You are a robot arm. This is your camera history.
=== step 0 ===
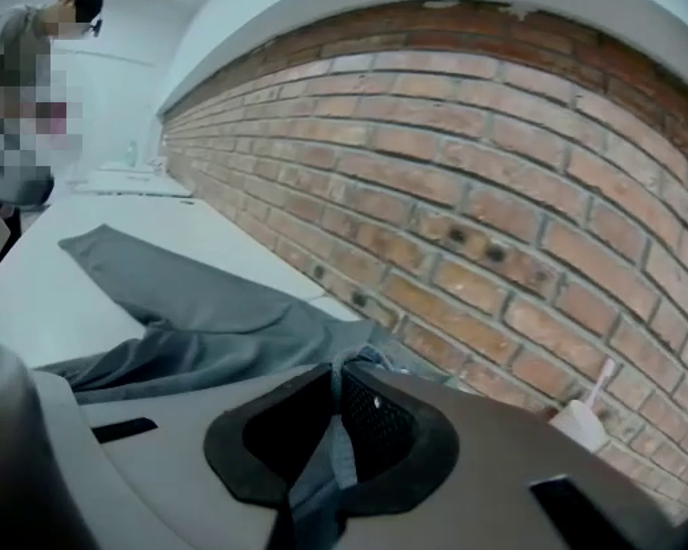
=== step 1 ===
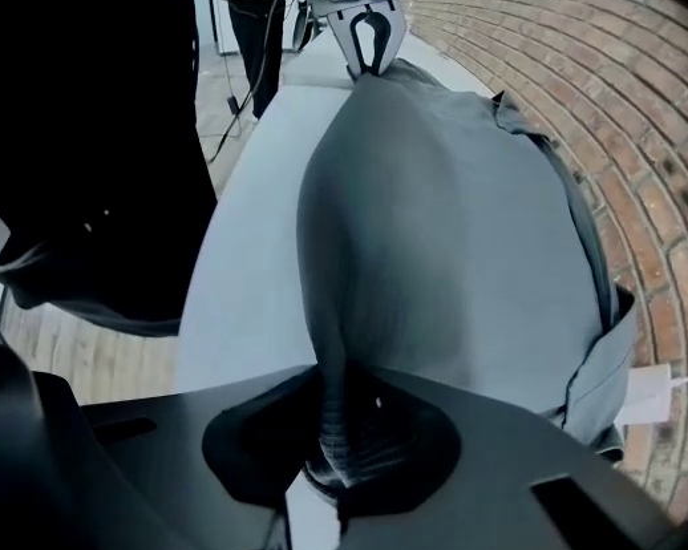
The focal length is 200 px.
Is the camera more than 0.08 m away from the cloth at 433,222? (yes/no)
Yes
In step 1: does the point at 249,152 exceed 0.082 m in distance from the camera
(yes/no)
Yes
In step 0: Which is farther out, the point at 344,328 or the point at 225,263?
The point at 225,263
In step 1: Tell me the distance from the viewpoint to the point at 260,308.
Approx. 0.122 m
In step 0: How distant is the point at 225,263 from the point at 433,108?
Approx. 0.488 m
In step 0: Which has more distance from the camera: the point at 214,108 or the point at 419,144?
The point at 214,108
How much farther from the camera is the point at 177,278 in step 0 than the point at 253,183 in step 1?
0.119 m
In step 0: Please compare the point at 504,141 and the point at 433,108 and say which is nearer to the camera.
The point at 504,141
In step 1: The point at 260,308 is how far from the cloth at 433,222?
Approx. 0.134 m
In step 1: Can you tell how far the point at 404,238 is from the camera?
Approx. 0.134 m
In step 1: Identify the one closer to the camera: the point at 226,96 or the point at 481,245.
The point at 481,245
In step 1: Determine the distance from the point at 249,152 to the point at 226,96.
Approx. 1.948 m
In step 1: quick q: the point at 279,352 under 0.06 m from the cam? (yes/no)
No
